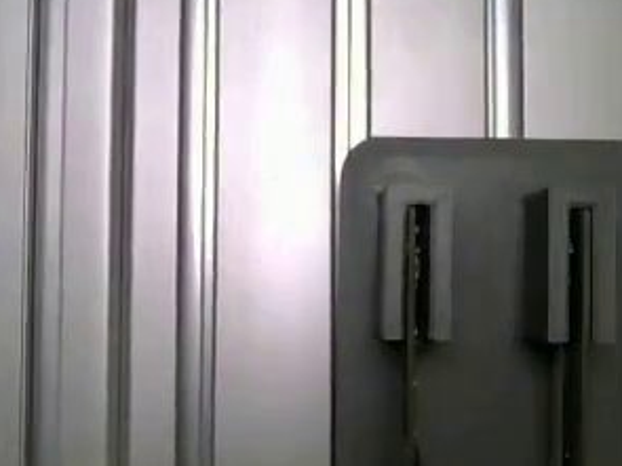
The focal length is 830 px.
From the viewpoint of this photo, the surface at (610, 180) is 0.207 m away.
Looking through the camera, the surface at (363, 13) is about 0.222 m away.
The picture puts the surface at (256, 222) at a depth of 0.214 m.
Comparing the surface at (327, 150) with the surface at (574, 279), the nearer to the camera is the surface at (574, 279).
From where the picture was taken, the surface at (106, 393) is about 0.212 m away.
